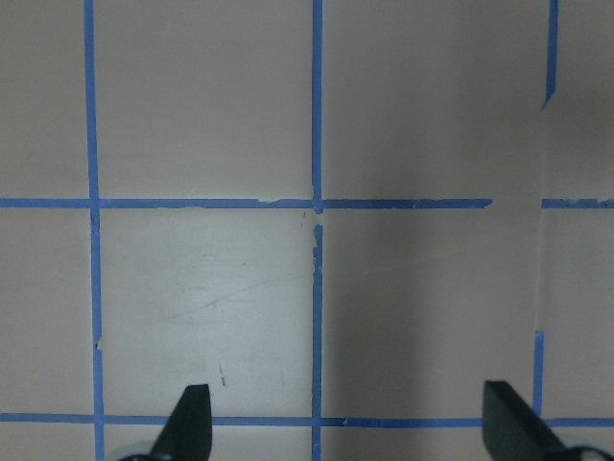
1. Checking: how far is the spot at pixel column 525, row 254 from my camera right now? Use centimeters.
~47.6 centimeters
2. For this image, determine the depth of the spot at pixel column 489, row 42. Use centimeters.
~44.8 centimeters
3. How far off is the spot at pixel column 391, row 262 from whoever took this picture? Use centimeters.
~48.0 centimeters
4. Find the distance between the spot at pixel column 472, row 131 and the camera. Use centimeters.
~46.0 centimeters
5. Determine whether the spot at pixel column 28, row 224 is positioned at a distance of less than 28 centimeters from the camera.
no
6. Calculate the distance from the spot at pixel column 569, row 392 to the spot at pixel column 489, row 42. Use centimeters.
~38.5 centimeters
